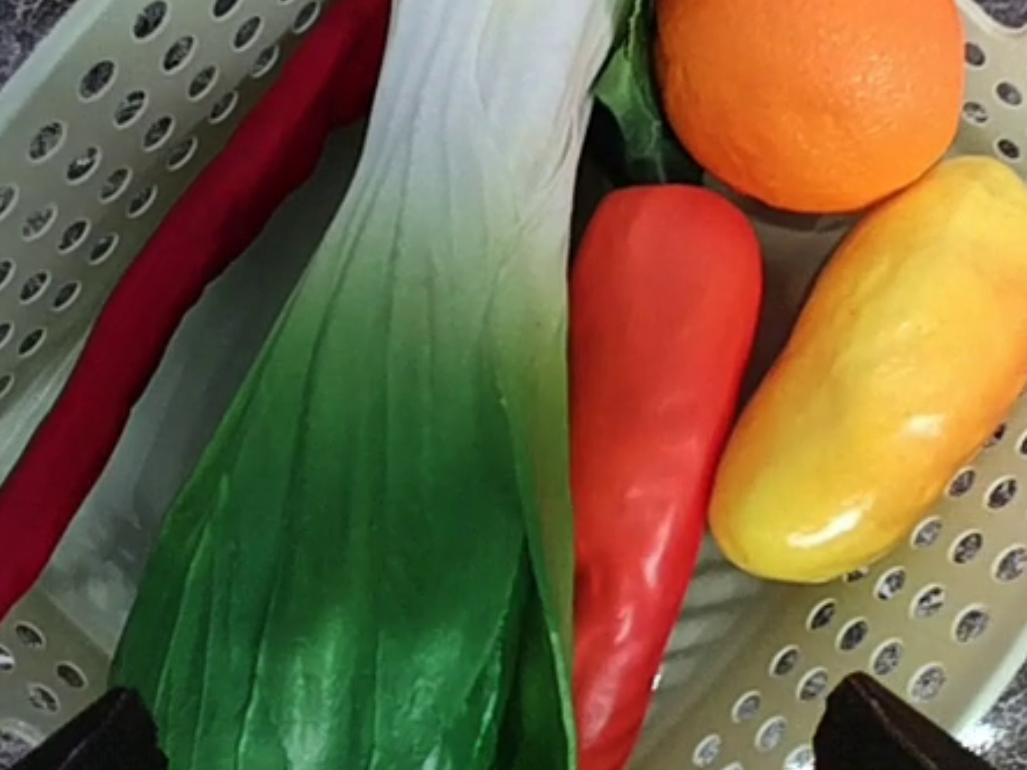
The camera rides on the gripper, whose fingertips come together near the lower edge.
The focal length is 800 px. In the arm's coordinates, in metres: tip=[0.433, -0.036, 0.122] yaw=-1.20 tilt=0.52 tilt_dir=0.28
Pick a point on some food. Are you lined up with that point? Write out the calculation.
Food: pixel (810, 28)
Going straight down, the gripper lands at: (481, 663)
Error right in the picture ~ 0.065 m
Error up in the picture ~ 0.112 m
Picture right, in the arm's axes = (cos(yaw), sin(yaw)) = (cos(-1.20), sin(-1.20)) = (0.362, -0.932)
Picture up, in the arm's axes = (-sin(yaw), cos(yaw)) = (0.932, 0.362)
Move = error right * picture right + error up * picture up = 0.065 * (0.362, -0.932) + 0.112 * (0.932, 0.362) = (0.128, -0.020) m
New position = tip + move = (0.433, -0.036) + (0.128, -0.020) = (0.561, -0.056) m
Distance to move = sqrt(0.128**2 + (-0.020)**2) = 0.130 m
Lined up (within 0.02 m)? 0.130 >= 0.02, so no
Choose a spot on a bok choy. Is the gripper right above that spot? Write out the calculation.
Bok choy: pixel (346, 648)
Going straight down, the gripper lands at: (481, 663)
Error right in the picture ~ -0.022 m
Error up in the picture ~ 0.002 m
Picture right, in the arm's axes = (cos(yaw), sin(yaw)) = (cos(-1.20), sin(-1.20)) = (0.362, -0.932)
Picture up, in the arm's axes = (-sin(yaw), cos(yaw)) = (0.932, 0.362)
Move = error right * picture right + error up * picture up = -0.022 * (0.362, -0.932) + 0.002 * (0.932, 0.362) = (-0.006, 0.021) m
New position = tip + move = (0.433, -0.036) + (-0.006, 0.021) = (0.427, -0.015) m
Distance to move = sqrt((-0.006)**2 + 0.021**2) = 0.022 m
Lined up (within 0.02 m)? 0.022 >= 0.02, so no
